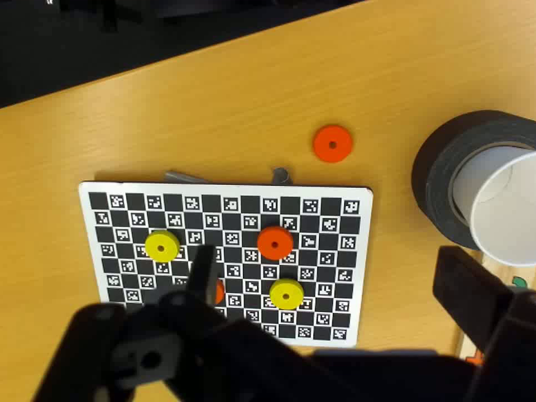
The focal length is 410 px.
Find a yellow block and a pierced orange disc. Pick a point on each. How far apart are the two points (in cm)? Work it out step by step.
Yellow block: pixel (286, 289), depth ≈ 44.0 cm
Pierced orange disc: pixel (331, 141), depth ≈ 39.3 cm
Gap across the image ≈ 15.7 cm
Depth gap = 44.0 − 39.3 = 4.7 cm
Straight-line distance = √(gap across the image² + depth gap²) = √(15.7² + 4.7²) = 16.4 cm
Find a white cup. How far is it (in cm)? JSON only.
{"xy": [527, 194], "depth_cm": 36.0}
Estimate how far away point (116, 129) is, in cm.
42.1
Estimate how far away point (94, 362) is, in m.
0.089
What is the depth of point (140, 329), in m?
0.110
